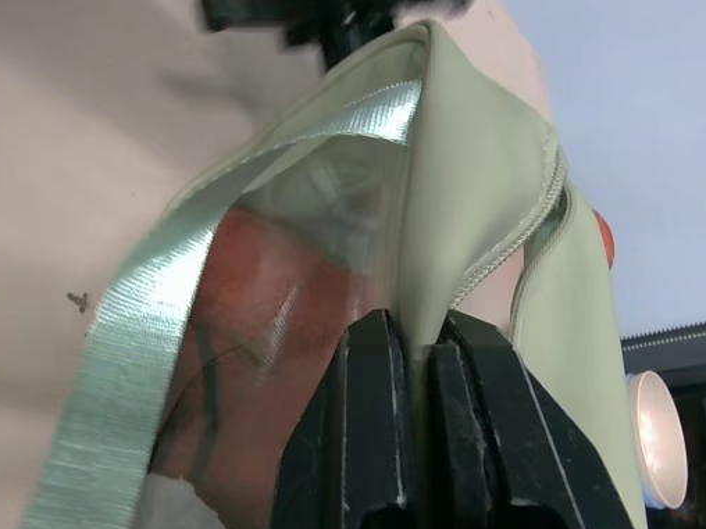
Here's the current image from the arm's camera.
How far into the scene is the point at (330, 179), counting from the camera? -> The camera is 15.8 centimetres from the point at (330, 179).
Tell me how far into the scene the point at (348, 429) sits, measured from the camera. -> 6.3 centimetres.
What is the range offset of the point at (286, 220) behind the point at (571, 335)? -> My estimate is 4.7 centimetres.
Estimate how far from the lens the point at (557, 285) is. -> I'd say 13.4 centimetres.
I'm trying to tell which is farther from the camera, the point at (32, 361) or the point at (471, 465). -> The point at (32, 361) is the farther one.
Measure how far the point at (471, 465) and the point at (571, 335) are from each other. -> Looks like 8.0 centimetres.
